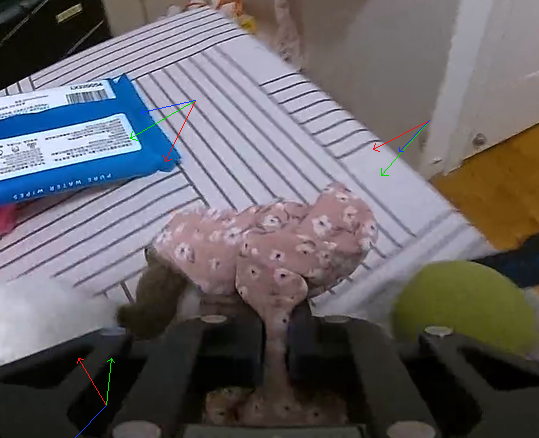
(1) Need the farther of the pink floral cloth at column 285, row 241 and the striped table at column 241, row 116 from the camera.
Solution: That's the striped table.
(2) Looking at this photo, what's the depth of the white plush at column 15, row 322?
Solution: About 13.1 cm.
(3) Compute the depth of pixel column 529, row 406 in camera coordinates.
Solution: The depth is 6.4 cm.
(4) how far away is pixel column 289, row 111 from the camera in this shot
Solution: Roughly 27.2 cm from the viewpoint.
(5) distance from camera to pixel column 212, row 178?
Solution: Maybe 24.4 cm.
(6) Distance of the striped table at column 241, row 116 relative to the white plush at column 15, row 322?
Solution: Approximately 18.0 cm.
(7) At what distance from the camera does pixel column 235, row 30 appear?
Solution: 32.7 cm from the camera.
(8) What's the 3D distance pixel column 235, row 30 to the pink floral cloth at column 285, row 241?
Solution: Best guess: 23.1 cm.
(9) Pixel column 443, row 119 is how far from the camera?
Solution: Roughly 90.1 cm.
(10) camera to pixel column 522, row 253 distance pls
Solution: Depth: 14.2 cm.
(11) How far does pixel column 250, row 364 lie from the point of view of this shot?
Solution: The depth is 11.0 cm.
